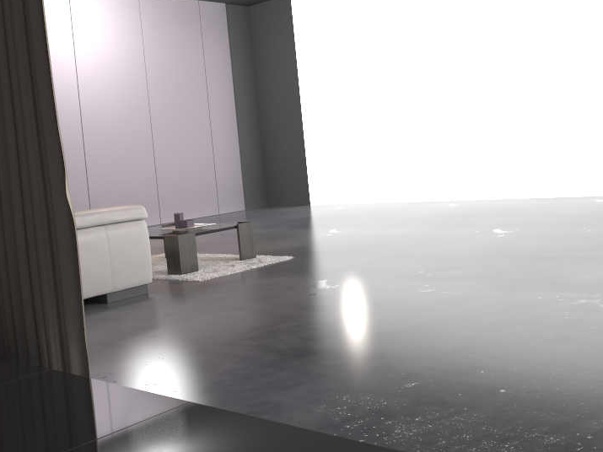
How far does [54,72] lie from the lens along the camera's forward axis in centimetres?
863

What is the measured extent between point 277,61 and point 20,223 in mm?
8852

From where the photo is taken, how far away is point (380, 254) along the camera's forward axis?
205 inches

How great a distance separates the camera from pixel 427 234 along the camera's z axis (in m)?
6.07

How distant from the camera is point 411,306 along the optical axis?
348 centimetres

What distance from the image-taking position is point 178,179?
9.96 metres

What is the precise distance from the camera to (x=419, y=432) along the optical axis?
78.5 inches

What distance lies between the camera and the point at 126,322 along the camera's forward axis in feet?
12.4

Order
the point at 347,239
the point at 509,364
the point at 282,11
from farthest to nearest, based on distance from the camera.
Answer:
the point at 282,11
the point at 347,239
the point at 509,364

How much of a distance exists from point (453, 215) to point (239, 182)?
13.9 ft

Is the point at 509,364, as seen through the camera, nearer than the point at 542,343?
Yes

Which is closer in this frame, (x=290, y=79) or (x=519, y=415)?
(x=519, y=415)

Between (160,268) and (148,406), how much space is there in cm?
411

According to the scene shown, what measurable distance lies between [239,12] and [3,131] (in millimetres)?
9088

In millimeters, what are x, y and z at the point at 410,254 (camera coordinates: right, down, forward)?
(738, 189, 5080)

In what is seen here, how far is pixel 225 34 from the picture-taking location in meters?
10.6

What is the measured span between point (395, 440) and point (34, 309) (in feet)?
3.49

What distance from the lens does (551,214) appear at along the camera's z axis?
6.58 meters

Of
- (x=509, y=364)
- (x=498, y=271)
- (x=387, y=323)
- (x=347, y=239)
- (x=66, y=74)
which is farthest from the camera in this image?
(x=66, y=74)

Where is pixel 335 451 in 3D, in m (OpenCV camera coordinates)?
(0.05, 0.34, 1.16)

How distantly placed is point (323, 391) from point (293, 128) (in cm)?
846

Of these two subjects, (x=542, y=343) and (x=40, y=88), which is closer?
(x=40, y=88)

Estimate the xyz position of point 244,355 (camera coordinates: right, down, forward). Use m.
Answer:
(-0.22, 0.49, 2.93)
